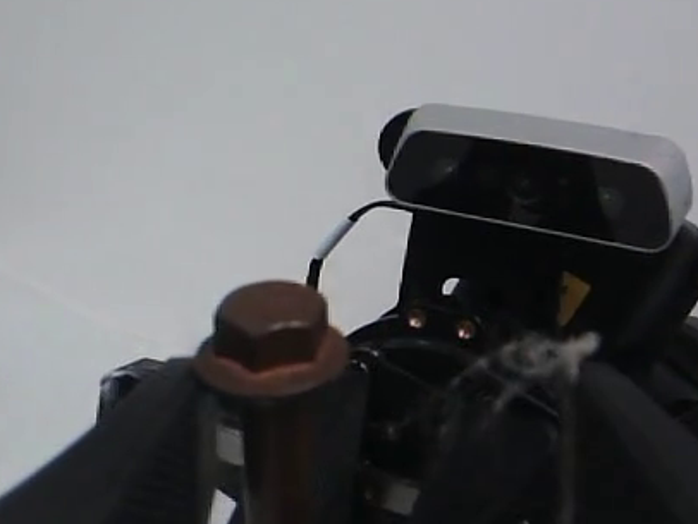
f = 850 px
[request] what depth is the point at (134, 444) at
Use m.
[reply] 0.10 meters
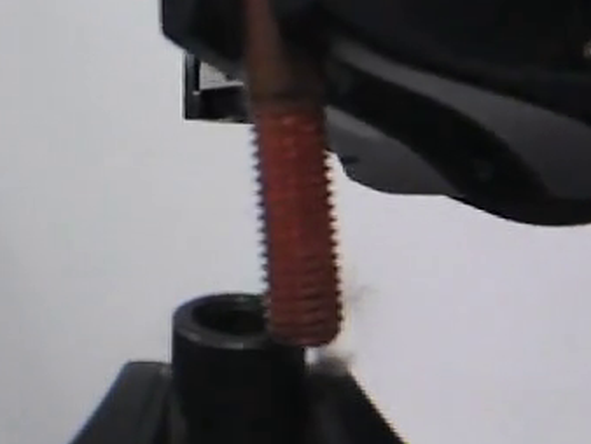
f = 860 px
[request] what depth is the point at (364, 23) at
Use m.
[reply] 0.09 meters
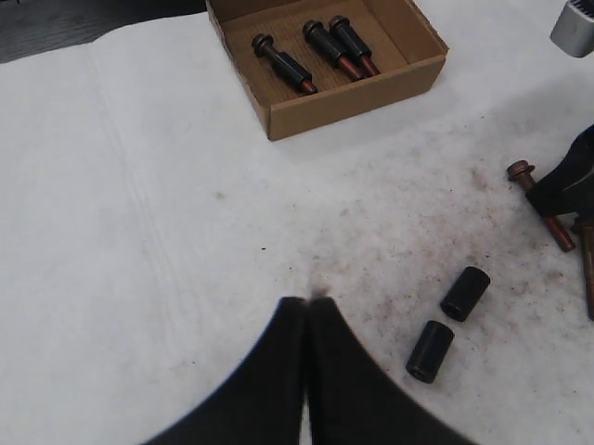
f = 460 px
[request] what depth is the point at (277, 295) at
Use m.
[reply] 0.30 meters
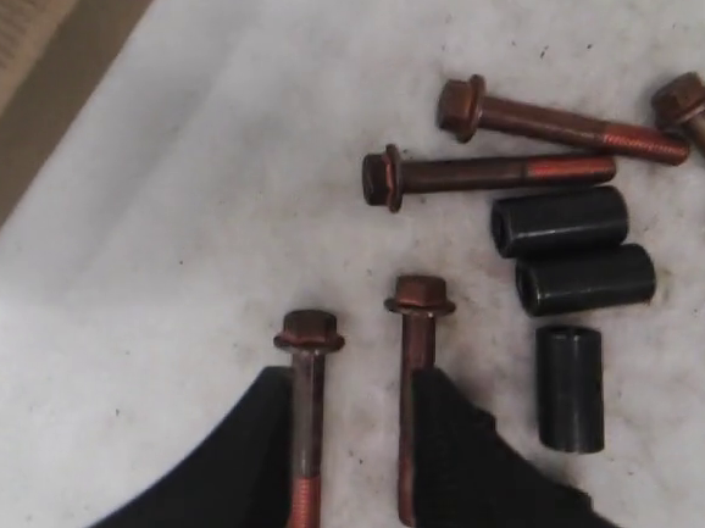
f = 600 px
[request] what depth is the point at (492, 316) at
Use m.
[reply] 0.18 meters
